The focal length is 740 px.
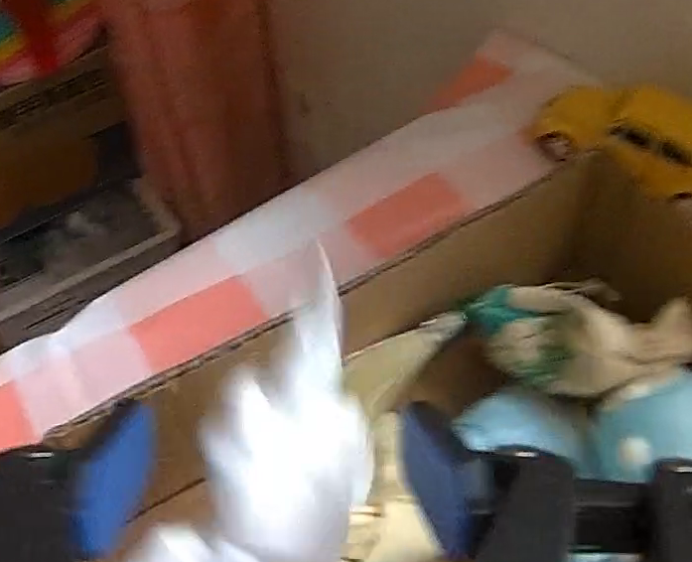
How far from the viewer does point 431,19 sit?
531 mm

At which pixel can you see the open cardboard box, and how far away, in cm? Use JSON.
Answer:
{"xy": [574, 228], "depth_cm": 29.0}

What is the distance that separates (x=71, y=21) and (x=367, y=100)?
426 millimetres

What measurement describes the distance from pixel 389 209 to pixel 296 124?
0.50 metres

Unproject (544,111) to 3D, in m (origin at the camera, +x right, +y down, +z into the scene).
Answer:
(0.106, -0.088, 0.376)

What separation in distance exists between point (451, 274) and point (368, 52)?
16.67 inches

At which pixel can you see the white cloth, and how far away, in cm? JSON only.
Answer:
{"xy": [286, 470], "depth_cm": 13.0}

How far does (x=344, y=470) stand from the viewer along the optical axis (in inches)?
5.39

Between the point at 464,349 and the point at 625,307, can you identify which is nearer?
the point at 464,349

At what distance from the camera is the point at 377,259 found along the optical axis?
33.4 centimetres

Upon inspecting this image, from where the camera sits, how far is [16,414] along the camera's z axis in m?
0.29

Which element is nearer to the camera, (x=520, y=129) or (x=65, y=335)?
(x=65, y=335)

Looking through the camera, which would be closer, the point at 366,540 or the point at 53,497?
the point at 53,497

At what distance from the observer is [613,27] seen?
38.9 centimetres

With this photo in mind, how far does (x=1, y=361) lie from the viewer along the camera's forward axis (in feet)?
1.00

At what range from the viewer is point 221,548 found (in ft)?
0.41

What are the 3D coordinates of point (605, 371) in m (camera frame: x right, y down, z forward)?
(0.083, 0.030, 0.227)

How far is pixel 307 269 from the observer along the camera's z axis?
0.33m
